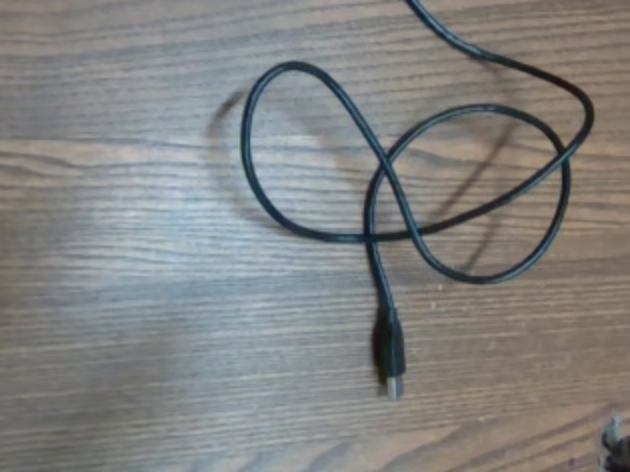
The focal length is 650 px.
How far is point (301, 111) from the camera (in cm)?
34.9
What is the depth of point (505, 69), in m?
0.389
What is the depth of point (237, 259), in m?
0.336
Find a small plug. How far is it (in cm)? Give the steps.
Position in the image: (389, 337)
Edges: (387, 308), (394, 398)
Span in pixels = sqrt((394 - 387)^2 + (398 - 308)^2) = 90 px
True span ≈ 5.0 cm
Distance from the camera = focal length * true span / span in pixels = 650 * 5.0 / 90 = 36.1 cm
